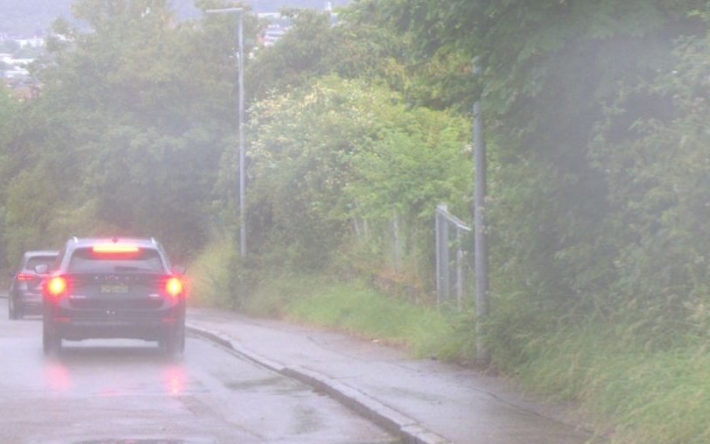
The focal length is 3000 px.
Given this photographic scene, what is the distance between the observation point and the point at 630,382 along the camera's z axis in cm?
1946

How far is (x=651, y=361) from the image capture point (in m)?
19.9

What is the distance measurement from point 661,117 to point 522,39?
55.6 inches

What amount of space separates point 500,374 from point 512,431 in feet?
21.8

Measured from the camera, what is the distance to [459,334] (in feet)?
104

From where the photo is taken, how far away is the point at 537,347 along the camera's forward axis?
27.2 meters

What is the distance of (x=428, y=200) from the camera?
39224 mm

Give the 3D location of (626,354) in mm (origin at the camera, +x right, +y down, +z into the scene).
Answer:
(1931, 931, 21322)

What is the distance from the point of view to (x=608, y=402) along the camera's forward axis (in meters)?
20.1

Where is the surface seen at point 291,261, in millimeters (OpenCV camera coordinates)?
(-1229, 750, 57825)

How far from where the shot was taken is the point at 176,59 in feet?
260

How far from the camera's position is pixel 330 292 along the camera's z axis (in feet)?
159

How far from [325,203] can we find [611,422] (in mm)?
34772

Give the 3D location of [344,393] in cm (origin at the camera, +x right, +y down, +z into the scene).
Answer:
(-9, 149, 2622)

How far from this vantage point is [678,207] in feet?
79.9

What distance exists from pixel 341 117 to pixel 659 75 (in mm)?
28280
